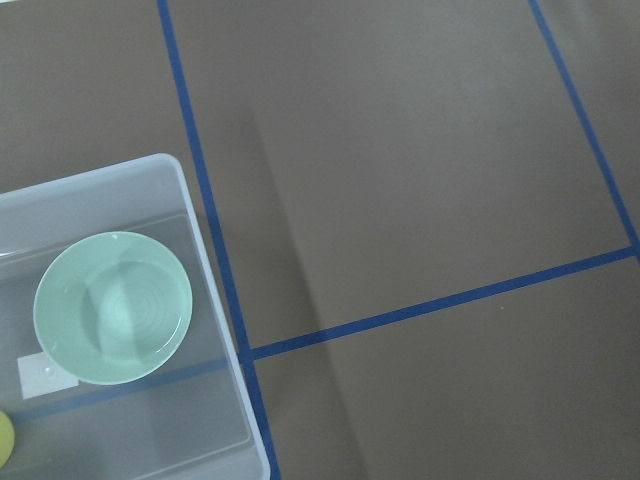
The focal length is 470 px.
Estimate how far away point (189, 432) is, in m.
0.387
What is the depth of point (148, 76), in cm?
45.3
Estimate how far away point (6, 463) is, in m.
0.370
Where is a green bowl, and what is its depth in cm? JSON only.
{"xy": [112, 304], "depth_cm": 40.4}
